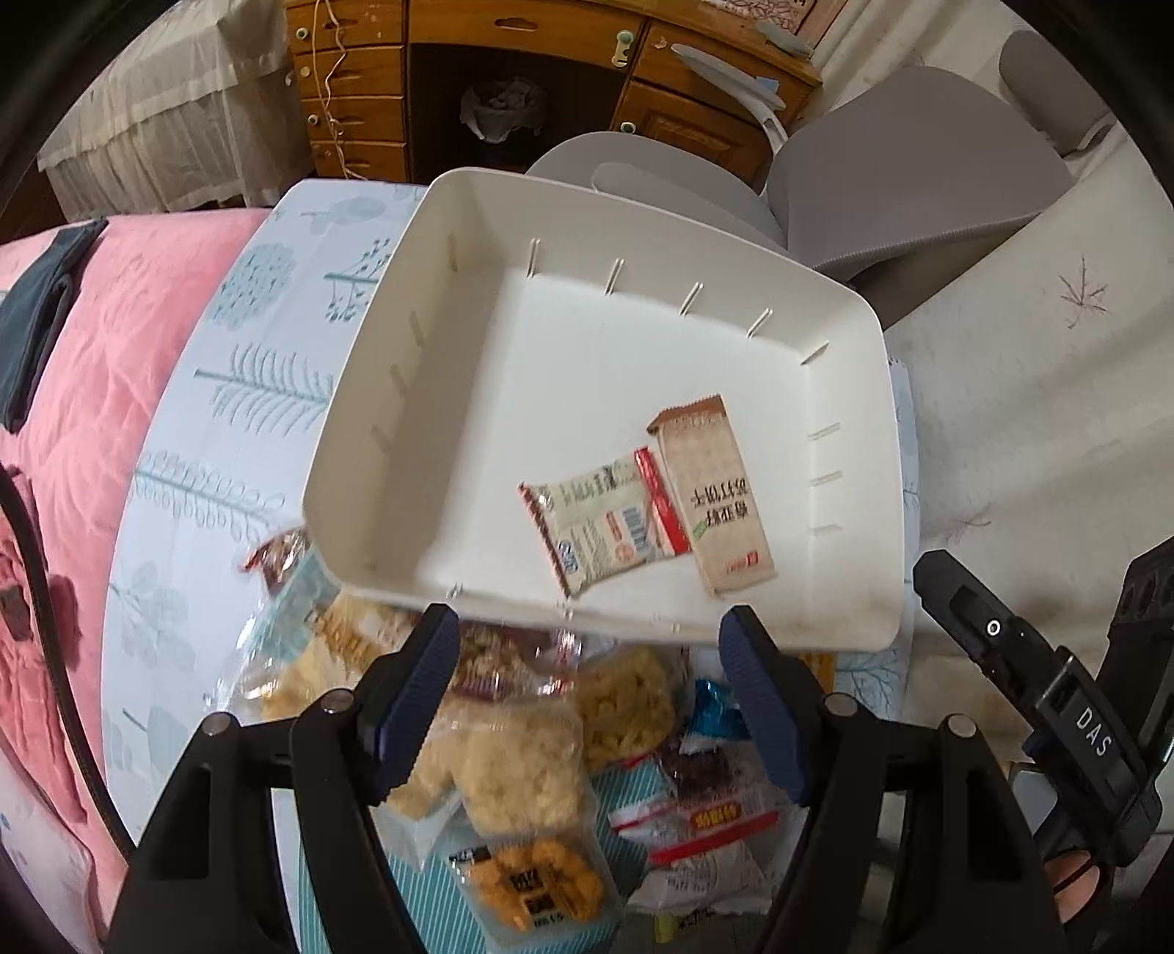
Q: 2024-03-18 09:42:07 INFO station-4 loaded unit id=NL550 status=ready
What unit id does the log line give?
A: NL550
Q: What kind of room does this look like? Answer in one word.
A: Bedroom
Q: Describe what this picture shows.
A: An open gripper is over a bed with a tree-print cover, where a white bin holds two snack packets and more bagged snacks lie in front of it, with a grey chair and a wooden desk behind.
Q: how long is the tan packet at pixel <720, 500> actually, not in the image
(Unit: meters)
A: 0.128 m
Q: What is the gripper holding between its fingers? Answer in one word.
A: Nothing
